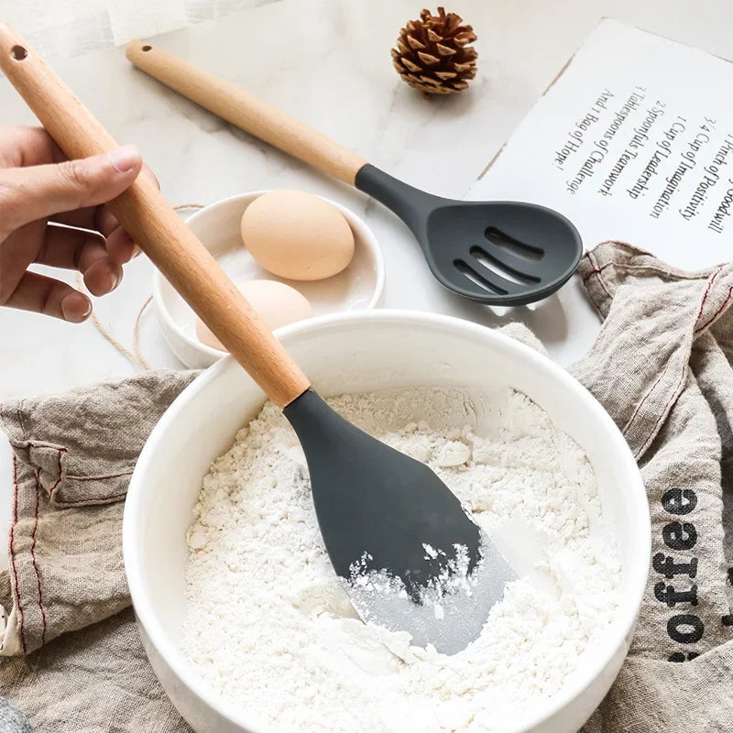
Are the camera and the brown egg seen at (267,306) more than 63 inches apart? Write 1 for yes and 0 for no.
0
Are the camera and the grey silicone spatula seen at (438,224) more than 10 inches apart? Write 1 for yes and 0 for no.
1
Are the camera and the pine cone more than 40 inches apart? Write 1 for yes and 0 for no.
0
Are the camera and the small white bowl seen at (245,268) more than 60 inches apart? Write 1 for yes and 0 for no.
0
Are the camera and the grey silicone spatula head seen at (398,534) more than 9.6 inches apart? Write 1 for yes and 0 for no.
1
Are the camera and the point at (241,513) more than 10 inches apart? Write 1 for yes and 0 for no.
1
